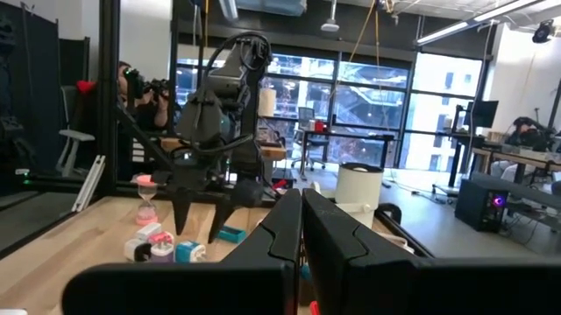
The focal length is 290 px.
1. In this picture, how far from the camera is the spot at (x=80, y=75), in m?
3.000 meters
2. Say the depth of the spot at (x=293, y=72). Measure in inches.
177.1 inches
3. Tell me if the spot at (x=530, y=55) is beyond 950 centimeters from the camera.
No
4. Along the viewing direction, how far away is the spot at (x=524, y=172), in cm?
305.7 centimeters
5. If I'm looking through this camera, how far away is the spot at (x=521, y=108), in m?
4.456 meters
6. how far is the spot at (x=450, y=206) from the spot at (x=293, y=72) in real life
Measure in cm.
292.1 centimeters
